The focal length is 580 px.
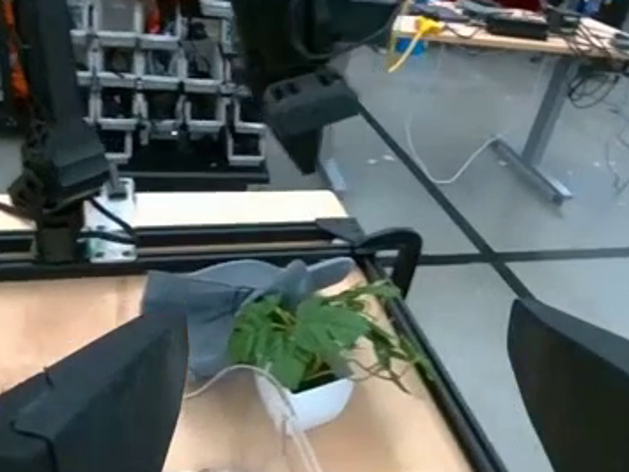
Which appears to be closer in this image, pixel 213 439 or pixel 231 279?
pixel 213 439

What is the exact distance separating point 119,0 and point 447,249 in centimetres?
168.9

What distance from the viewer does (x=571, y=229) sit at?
2.79 metres

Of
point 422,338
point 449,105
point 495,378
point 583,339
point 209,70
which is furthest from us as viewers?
point 449,105

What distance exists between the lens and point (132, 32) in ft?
7.31

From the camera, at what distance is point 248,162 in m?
2.59

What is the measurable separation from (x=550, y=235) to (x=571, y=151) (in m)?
1.20

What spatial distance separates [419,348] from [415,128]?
3.07 metres

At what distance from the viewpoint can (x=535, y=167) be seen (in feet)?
10.76

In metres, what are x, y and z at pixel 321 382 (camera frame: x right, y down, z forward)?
(0.006, 0.124, 0.483)

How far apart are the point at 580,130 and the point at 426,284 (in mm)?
2414

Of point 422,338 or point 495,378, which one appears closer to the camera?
point 422,338

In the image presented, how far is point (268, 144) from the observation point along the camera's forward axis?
3.04 meters

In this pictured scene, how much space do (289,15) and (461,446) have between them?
40.9 cm

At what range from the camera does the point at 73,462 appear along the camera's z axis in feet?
0.20

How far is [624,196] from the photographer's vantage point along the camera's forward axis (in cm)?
320.4

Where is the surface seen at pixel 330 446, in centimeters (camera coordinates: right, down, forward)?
(1.4, 19.0, 51.7)

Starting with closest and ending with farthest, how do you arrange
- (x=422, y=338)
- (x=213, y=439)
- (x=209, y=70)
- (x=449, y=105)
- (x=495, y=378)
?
(x=213, y=439)
(x=422, y=338)
(x=495, y=378)
(x=209, y=70)
(x=449, y=105)

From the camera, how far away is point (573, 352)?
8.5 centimetres

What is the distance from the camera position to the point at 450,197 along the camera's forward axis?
2.89 meters

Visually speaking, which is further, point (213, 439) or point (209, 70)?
point (209, 70)

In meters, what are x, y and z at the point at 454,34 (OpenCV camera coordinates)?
(0.593, -0.855, 2.415)

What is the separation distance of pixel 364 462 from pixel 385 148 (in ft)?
9.39
